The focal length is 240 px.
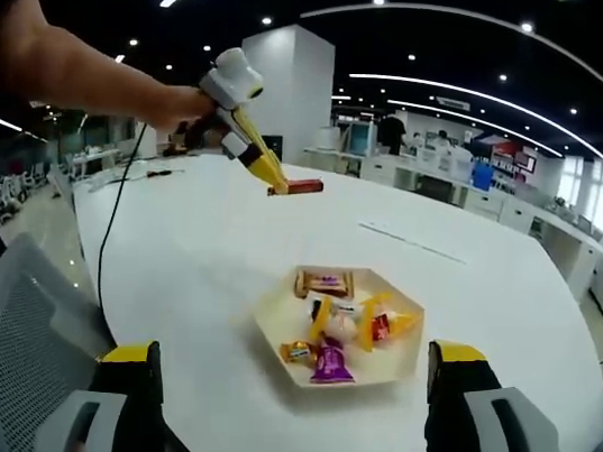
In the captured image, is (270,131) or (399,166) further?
(270,131)

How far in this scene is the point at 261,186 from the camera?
89.7 cm

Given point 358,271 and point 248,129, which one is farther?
point 358,271

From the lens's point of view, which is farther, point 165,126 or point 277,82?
point 277,82

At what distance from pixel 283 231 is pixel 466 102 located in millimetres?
6278

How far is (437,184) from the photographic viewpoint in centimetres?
283.1

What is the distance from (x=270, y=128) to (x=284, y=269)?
2913mm

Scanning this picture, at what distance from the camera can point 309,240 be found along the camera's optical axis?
1.640 ft

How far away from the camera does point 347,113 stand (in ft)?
19.546

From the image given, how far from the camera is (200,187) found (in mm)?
852

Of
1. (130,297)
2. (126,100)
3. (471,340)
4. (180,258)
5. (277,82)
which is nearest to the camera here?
(126,100)

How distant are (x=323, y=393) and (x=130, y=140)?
20.848ft

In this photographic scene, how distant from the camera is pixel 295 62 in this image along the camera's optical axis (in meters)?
2.518

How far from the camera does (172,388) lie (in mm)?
166

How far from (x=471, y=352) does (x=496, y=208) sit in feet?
8.046

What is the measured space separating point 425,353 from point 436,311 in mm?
97

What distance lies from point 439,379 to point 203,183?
987 millimetres

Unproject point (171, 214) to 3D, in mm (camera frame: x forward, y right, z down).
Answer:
(581, -356, -35)

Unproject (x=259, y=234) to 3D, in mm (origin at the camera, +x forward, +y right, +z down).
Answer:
(508, -90, 19)

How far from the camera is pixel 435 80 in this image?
3.571m

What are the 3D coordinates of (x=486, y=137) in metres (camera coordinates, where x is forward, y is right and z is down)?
(4.631, 5.009, -2.497)

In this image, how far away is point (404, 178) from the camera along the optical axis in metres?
2.570

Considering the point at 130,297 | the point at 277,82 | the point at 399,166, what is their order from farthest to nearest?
the point at 277,82 → the point at 399,166 → the point at 130,297
